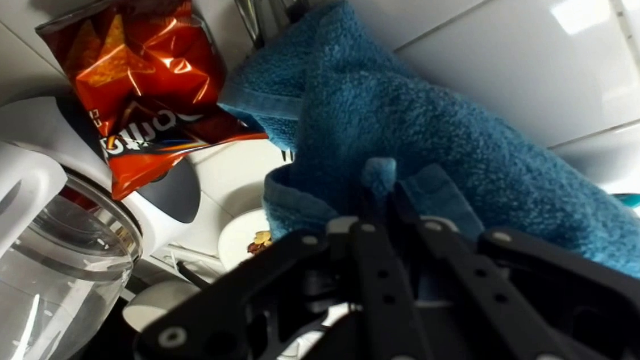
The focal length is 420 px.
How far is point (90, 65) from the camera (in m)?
0.254
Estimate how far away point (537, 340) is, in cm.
7.4
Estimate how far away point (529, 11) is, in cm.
21.4
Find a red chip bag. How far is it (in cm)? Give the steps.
Position in the image: (146, 75)
Edge pixels: (87, 112), (217, 52)
Apparent span = sqrt((217 - 87)^2 + (112 - 52)^2) = 143 px
True span: about 8.9 cm
Depth = focal length * true span / apparent span = 420 * 8.9 / 143 = 26.1 cm
